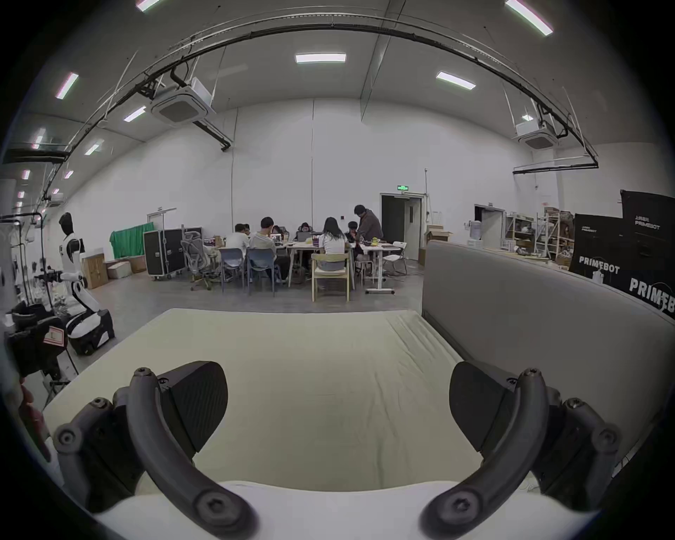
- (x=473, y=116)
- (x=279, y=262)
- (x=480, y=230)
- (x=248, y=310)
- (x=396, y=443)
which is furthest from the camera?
(x=473, y=116)

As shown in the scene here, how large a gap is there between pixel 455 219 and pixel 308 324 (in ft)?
22.706

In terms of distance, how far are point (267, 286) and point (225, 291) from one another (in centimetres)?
83.3

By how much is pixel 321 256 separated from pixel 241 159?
198.64 inches

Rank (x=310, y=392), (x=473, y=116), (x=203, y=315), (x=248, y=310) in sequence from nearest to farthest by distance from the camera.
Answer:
1. (x=310, y=392)
2. (x=203, y=315)
3. (x=248, y=310)
4. (x=473, y=116)

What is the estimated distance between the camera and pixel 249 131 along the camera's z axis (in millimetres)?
5081

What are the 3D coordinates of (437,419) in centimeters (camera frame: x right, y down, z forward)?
(32.9, 48.8, 48.2)

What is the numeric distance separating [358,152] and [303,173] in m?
1.808

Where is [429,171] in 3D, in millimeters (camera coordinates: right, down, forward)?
(3059, -3319, 5710)

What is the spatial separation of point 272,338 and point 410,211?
6.754 meters

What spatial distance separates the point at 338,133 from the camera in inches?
208.95

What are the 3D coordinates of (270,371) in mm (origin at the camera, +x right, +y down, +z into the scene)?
(-287, 429, 757)

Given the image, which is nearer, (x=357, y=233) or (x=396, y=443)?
(x=396, y=443)

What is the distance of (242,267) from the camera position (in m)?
3.260

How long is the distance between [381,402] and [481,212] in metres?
9.176

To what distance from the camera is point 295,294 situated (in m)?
3.289

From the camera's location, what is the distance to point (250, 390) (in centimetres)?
63.2

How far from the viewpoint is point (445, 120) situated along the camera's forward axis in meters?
5.257

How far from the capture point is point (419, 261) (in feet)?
20.153

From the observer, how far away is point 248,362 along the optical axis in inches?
31.56

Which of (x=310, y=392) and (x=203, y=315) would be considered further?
(x=203, y=315)

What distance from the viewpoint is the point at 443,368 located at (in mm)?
731

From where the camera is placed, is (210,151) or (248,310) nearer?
(248,310)
